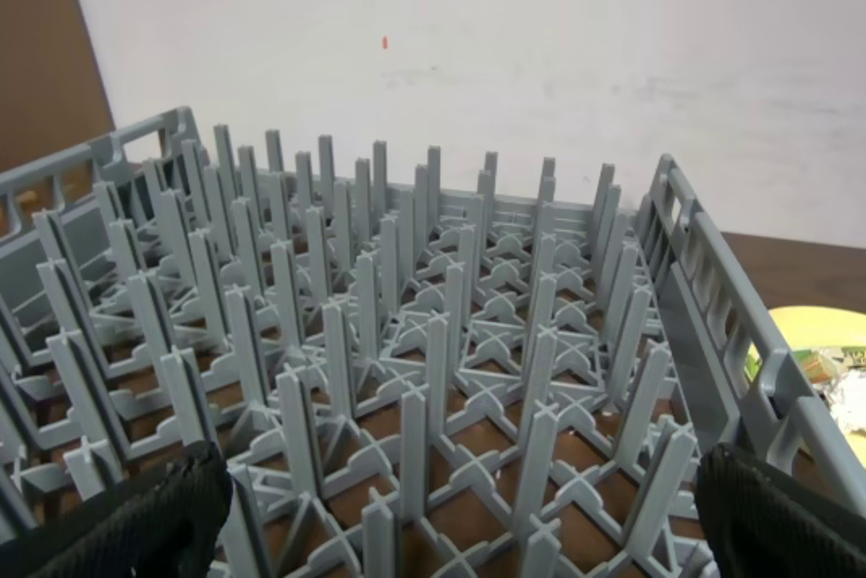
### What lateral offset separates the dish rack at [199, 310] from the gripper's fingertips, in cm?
19 centimeters to the left.

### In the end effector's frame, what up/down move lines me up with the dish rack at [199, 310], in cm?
Move the gripper 11 centimeters down.

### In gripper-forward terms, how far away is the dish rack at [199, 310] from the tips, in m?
About 0.27 meters along the axis.

